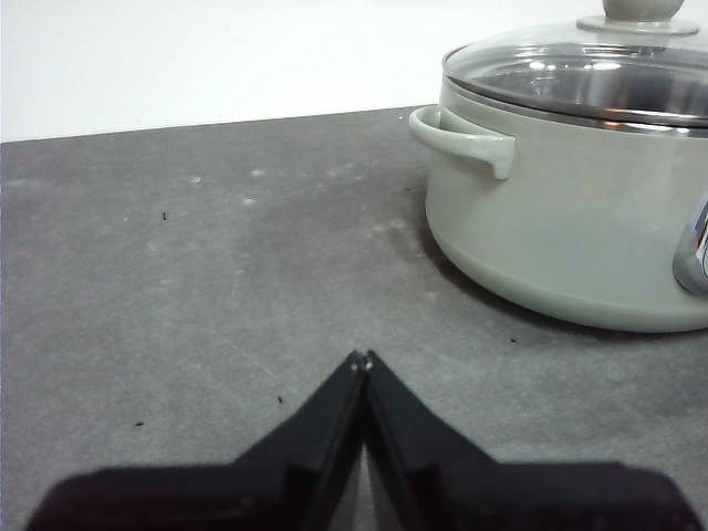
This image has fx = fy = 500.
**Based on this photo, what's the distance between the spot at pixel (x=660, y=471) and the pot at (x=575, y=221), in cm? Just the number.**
12.8

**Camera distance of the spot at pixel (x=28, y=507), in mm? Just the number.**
222

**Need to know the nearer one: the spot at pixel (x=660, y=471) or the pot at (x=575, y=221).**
spot at pixel (x=660, y=471)

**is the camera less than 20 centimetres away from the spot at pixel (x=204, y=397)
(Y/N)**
N

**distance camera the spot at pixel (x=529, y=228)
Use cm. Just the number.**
28.8

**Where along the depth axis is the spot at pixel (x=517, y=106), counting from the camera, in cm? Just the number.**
27.0

